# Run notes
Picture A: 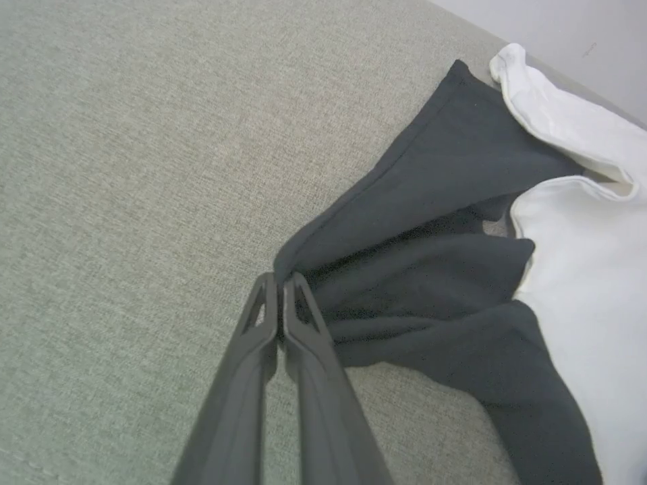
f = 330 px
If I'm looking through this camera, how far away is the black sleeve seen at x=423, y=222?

The distance between the camera and the black sleeve seen at x=423, y=222 comes out to 15.9 cm.

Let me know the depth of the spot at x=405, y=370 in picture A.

The spot at x=405, y=370 in picture A appears at a camera distance of 14.2 cm.

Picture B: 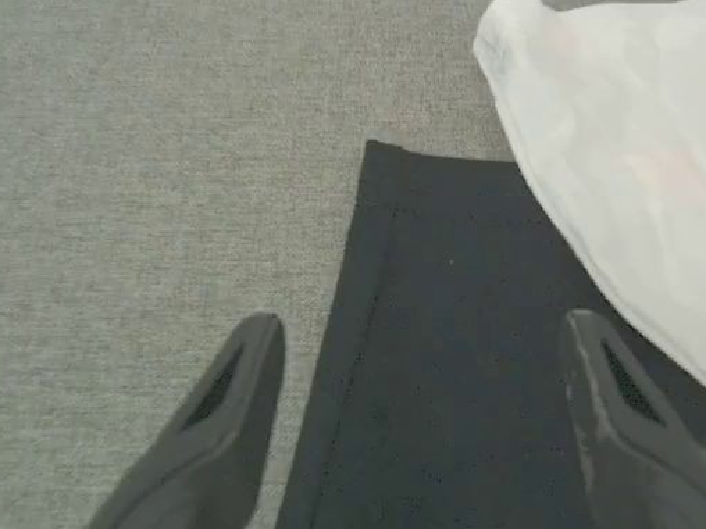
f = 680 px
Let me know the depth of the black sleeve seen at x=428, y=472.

Along the camera's viewing axis, the black sleeve seen at x=428, y=472 is 15.8 cm out.

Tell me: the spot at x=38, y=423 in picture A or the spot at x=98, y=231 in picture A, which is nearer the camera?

Of the spot at x=38, y=423 in picture A and the spot at x=98, y=231 in picture A, nearest the camera position is the spot at x=38, y=423 in picture A.

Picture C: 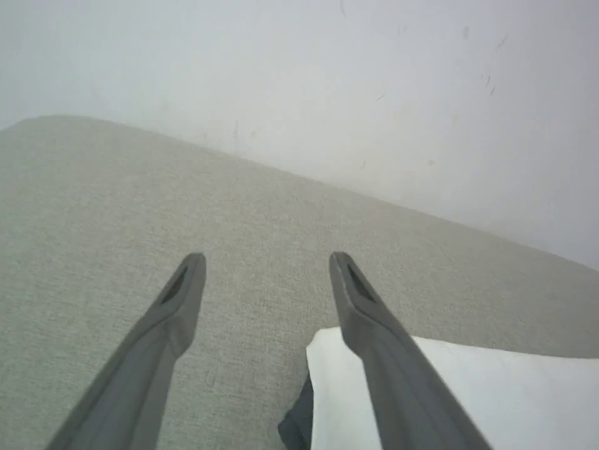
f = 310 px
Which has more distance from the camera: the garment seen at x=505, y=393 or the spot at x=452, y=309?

Depth comparison of the spot at x=452, y=309 and the garment seen at x=505, y=393: the farther is the spot at x=452, y=309.

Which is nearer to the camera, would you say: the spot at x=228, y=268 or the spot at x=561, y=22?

The nearer to the camera, of the spot at x=228, y=268 and the spot at x=561, y=22, is the spot at x=228, y=268.

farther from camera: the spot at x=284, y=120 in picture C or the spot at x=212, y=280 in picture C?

Of the spot at x=284, y=120 in picture C and the spot at x=212, y=280 in picture C, the more remote from the camera is the spot at x=284, y=120 in picture C.

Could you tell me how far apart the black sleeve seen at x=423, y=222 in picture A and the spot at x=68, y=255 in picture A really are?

Taking depth into account, the black sleeve seen at x=423, y=222 in picture A and the spot at x=68, y=255 in picture A are 15.3 cm apart.

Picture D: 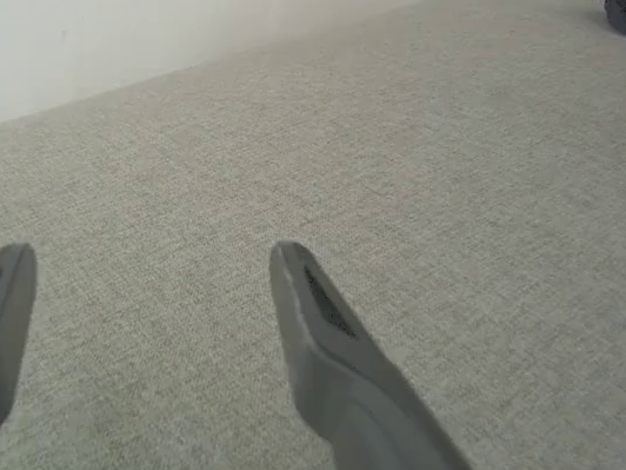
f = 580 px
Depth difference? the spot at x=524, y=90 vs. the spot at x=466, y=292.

Subtracting the depth of the spot at x=466, y=292 from that of the spot at x=524, y=90 gives 11.0 cm.

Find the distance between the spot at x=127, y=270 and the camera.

Relative to the camera, the spot at x=127, y=270 sits at a depth of 17.9 cm.

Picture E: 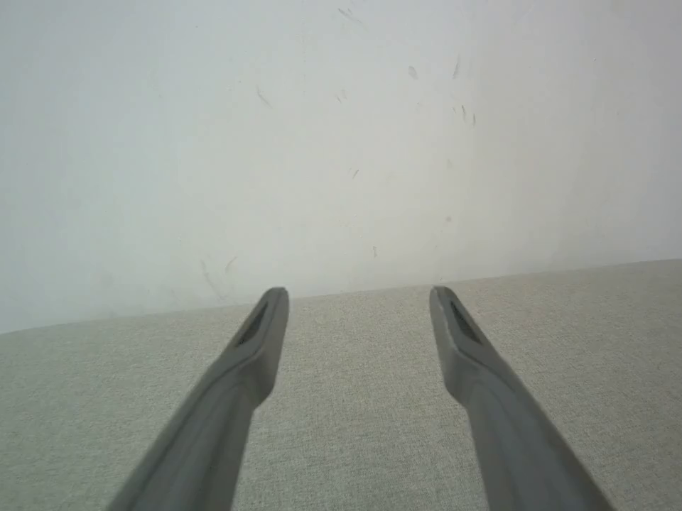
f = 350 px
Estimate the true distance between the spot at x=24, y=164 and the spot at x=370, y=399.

The segment joining the spot at x=24, y=164 and the spot at x=370, y=399 has a length of 52.6 cm.

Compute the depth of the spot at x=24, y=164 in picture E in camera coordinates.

The camera sees the spot at x=24, y=164 in picture E at a depth of 46.3 cm.

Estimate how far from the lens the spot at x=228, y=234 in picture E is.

Along the camera's viewing axis, the spot at x=228, y=234 in picture E is 53.4 cm out.

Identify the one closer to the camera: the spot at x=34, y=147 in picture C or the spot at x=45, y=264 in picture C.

The spot at x=34, y=147 in picture C and the spot at x=45, y=264 in picture C differ in depth, and the closer of them is the spot at x=45, y=264 in picture C.

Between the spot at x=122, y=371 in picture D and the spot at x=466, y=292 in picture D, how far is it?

The spot at x=466, y=292 in picture D and the spot at x=122, y=371 in picture D sit about 10.0 cm from each other.

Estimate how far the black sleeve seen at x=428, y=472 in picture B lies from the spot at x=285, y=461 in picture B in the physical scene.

The actual distance between the spot at x=285, y=461 in picture B and the black sleeve seen at x=428, y=472 in picture B is close to 3.3 cm.

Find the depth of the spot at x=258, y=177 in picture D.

The distance from the camera to the spot at x=258, y=177 in picture D is 22.8 cm.

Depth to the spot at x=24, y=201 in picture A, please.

The distance between the lens and the spot at x=24, y=201 in picture A is 12.4 cm.

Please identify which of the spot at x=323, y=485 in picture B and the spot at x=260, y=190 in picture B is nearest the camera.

From the camera's viewpoint, the closer of the spot at x=323, y=485 in picture B and the spot at x=260, y=190 in picture B is the spot at x=323, y=485 in picture B.

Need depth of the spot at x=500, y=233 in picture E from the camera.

The camera sees the spot at x=500, y=233 in picture E at a depth of 58.6 cm.

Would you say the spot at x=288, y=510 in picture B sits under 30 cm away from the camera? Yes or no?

yes

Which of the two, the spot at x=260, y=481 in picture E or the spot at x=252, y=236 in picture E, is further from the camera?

In terms of distance to the camera, between the spot at x=260, y=481 in picture E and the spot at x=252, y=236 in picture E the larger belongs to the spot at x=252, y=236 in picture E.

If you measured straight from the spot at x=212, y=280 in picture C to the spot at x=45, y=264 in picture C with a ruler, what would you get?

The estimated distance from the spot at x=45, y=264 in picture C to the spot at x=212, y=280 in picture C is 12.6 cm.

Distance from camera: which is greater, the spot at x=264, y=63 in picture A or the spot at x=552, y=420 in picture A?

In terms of distance to the camera, between the spot at x=264, y=63 in picture A and the spot at x=552, y=420 in picture A the larger belongs to the spot at x=264, y=63 in picture A.

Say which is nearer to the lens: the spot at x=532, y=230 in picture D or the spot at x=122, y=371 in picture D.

Comparing the spot at x=532, y=230 in picture D with the spot at x=122, y=371 in picture D, the nearer to the camera is the spot at x=122, y=371 in picture D.

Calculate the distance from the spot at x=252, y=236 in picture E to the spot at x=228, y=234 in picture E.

The spot at x=228, y=234 in picture E lies at a distance from the spot at x=252, y=236 in picture E of about 3.4 cm.

